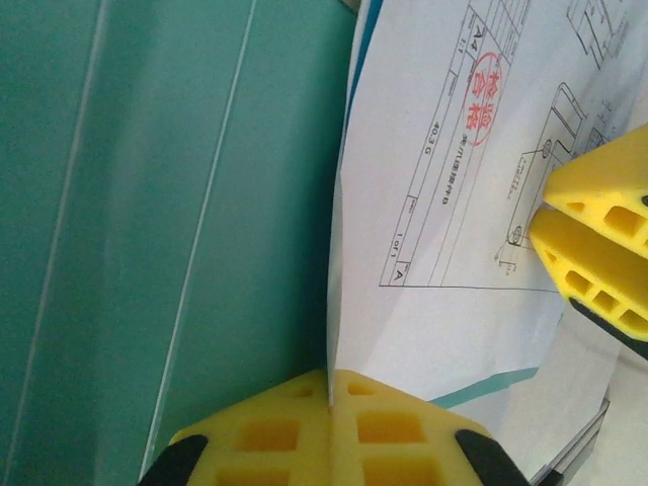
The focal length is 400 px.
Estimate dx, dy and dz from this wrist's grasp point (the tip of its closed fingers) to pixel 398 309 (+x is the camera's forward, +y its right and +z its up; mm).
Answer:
(22, 20, 15)

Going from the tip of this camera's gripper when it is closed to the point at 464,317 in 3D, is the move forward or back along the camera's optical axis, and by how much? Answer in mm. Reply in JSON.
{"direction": "forward", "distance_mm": 53}

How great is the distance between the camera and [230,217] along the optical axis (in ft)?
0.239

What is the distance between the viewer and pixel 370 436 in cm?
7.2

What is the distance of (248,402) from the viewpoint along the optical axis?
75 millimetres

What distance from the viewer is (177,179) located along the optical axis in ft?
0.212

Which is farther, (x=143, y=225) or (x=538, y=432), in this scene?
(x=538, y=432)

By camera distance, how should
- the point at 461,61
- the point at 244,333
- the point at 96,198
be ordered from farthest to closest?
the point at 461,61
the point at 244,333
the point at 96,198

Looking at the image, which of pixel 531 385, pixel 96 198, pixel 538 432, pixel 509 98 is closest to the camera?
pixel 96 198

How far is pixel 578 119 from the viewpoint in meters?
0.172

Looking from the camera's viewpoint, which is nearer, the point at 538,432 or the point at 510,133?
the point at 510,133

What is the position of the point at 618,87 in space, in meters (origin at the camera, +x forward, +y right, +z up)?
(0.196, 0.146, 0.077)

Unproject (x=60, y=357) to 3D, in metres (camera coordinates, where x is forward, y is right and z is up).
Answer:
(0.061, -0.041, -0.018)

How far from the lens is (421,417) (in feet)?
0.225

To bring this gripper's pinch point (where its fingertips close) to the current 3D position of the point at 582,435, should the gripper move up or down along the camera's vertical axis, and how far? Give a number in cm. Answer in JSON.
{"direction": "down", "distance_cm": 18.5}

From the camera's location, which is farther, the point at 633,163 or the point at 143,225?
the point at 633,163

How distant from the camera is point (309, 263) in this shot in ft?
0.295

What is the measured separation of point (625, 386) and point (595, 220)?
533 mm

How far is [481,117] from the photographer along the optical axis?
0.117 metres

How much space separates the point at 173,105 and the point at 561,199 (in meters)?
0.136

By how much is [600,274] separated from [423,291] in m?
0.079

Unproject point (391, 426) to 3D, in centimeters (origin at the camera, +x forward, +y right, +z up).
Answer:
(7.2, 1.2, -3.4)

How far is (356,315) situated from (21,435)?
0.231 ft

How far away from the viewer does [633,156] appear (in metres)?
0.126

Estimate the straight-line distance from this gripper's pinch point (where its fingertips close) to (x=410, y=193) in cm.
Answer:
5.3

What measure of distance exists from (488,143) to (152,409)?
115 millimetres

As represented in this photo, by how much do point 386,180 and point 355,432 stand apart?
2.23 inches
